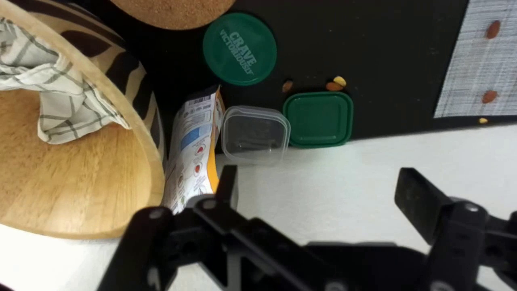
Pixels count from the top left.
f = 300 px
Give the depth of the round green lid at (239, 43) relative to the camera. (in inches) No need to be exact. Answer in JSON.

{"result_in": 14}

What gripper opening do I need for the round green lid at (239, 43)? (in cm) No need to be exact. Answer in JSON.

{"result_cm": 9}

